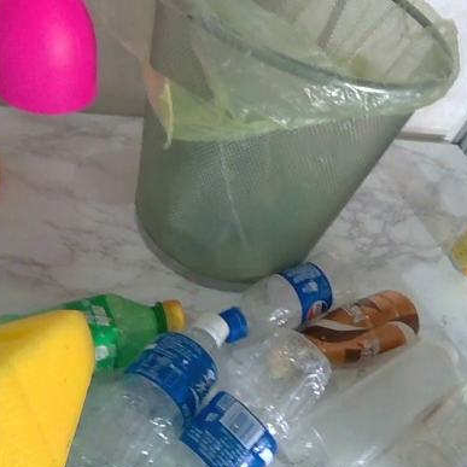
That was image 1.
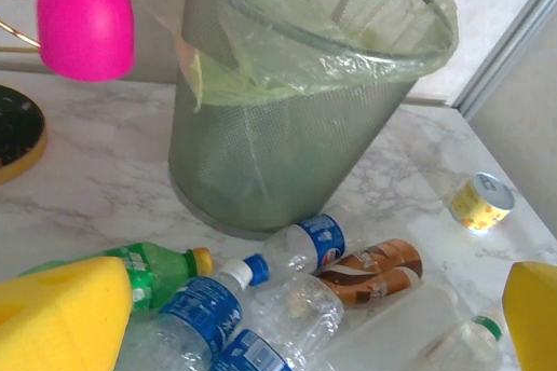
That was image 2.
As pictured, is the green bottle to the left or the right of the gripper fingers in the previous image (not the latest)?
left

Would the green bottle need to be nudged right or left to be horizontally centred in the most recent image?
right

